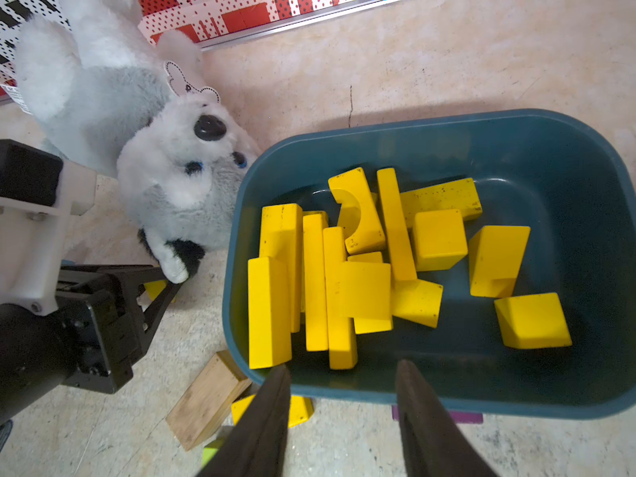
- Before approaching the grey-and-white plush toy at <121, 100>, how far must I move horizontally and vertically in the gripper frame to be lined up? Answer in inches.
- 6.7 inches to the left; 3.3 inches up
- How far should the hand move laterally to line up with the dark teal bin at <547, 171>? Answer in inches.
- 6.0 inches to the right
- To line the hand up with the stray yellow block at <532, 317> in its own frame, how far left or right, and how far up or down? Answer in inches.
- 4.8 inches to the right; 1.3 inches down
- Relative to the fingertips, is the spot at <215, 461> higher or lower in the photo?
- Lower
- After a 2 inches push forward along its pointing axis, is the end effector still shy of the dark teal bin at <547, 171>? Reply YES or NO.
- YES
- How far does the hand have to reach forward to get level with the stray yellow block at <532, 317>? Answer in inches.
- About 2.7 inches
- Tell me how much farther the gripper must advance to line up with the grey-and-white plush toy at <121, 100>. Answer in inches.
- About 6.4 inches
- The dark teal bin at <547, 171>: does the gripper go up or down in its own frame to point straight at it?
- Up
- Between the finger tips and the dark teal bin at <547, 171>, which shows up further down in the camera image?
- The finger tips
